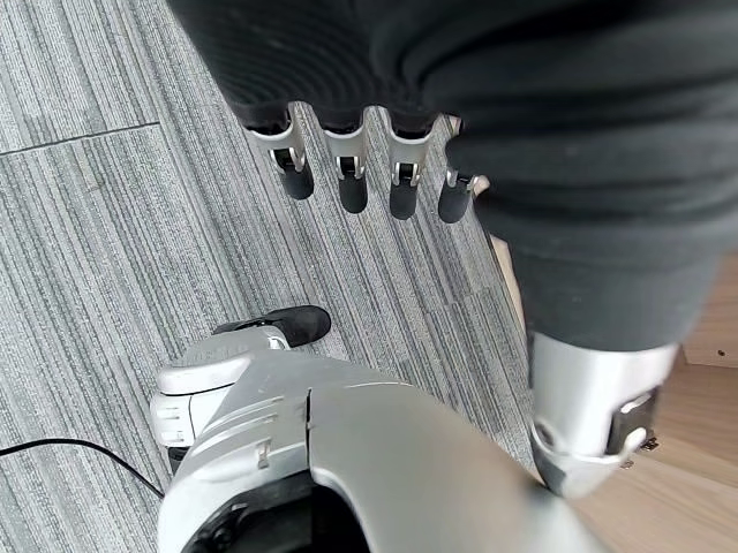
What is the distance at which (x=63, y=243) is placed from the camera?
51.3 cm

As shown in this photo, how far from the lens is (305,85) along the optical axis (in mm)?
78

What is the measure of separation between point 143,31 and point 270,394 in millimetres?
689

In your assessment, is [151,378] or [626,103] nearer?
[626,103]

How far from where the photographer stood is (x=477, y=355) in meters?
0.714

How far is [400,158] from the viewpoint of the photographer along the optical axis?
6.21 inches

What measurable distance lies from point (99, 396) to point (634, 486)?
799mm

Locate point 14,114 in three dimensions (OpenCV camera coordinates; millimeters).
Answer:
(-509, -255, 502)

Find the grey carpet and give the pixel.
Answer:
(105, 229)

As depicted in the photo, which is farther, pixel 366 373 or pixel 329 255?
pixel 329 255

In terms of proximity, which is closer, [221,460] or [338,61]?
[338,61]

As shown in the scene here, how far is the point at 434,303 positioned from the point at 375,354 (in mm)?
150

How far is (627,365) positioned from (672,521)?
615 mm

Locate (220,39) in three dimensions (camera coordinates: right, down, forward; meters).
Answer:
(-0.029, -0.048, 0.068)

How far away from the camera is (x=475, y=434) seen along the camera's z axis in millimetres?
101

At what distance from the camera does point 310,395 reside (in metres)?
0.123

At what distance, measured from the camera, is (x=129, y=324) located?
20.93 inches

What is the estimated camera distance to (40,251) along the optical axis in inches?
19.87
